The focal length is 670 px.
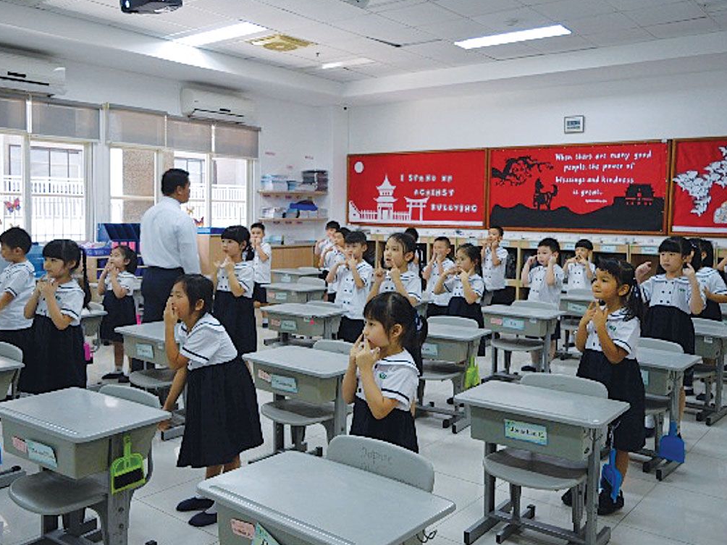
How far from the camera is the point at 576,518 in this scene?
112 inches

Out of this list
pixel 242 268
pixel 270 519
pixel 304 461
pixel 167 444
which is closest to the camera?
pixel 270 519

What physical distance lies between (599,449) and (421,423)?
200 cm

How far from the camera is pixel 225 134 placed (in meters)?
9.20

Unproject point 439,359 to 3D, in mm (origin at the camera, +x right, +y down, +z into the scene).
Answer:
(485, 558, 4312)

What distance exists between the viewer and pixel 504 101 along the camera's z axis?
351 inches

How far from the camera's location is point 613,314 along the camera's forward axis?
10.2 ft

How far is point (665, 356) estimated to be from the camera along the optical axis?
3.75 metres

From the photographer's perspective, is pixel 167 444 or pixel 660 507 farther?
pixel 167 444

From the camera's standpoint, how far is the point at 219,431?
286cm

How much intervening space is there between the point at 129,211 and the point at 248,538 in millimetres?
7241

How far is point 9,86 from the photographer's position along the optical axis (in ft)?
22.2

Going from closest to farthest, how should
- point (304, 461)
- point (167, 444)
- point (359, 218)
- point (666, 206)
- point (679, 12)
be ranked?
1. point (304, 461)
2. point (167, 444)
3. point (679, 12)
4. point (666, 206)
5. point (359, 218)

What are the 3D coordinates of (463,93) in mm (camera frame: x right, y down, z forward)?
(1354, -2417, 9059)

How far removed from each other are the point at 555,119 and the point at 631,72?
1121 mm

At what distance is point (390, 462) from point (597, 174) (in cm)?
714

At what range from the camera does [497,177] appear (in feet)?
29.7

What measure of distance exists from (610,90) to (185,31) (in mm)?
4997

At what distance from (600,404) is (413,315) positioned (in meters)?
0.91

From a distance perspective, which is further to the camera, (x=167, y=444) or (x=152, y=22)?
(x=152, y=22)

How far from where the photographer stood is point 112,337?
17.1 feet

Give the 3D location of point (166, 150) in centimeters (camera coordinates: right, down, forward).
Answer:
(-250, -155, 850)
